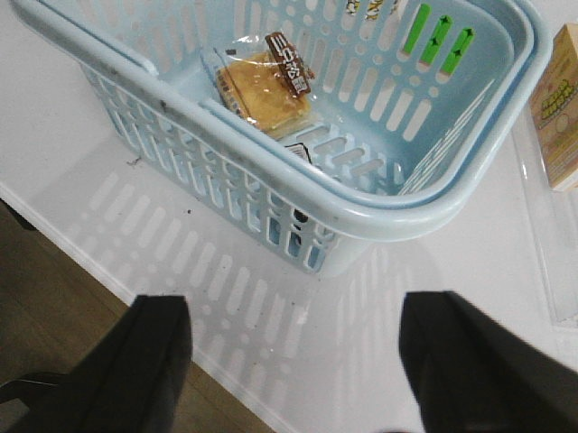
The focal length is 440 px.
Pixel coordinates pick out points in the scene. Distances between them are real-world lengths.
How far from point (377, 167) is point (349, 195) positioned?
0.795 ft

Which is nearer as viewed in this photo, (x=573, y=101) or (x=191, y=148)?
(x=191, y=148)

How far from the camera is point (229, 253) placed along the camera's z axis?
392 millimetres

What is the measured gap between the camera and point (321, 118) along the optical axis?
0.47 meters

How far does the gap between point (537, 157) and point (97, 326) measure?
3.361ft

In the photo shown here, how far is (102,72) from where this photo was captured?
0.25 metres

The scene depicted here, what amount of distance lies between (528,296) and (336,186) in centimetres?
28.7

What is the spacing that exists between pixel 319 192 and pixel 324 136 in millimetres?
254

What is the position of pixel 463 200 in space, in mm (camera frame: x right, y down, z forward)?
(89, -3, 223)

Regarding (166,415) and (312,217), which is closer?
(166,415)

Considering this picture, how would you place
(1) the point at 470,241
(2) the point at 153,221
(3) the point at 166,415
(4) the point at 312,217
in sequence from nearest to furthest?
1. (3) the point at 166,415
2. (4) the point at 312,217
3. (2) the point at 153,221
4. (1) the point at 470,241

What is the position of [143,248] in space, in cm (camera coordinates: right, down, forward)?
(-12.3, 3.7, 38.5)

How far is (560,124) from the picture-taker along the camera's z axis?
0.45m

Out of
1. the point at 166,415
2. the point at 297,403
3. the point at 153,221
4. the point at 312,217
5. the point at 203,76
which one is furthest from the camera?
the point at 203,76

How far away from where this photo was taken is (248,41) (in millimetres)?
473

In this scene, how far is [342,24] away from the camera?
0.39 metres

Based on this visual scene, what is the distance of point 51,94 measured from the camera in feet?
1.48

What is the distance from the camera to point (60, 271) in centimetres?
115.8

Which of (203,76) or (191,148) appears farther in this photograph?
(203,76)

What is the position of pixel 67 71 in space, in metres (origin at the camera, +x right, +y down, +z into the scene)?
(-0.229, -0.140, 0.469)

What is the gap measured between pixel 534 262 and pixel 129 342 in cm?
42.6

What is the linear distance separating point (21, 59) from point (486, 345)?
52.9 centimetres

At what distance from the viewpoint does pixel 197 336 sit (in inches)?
14.02
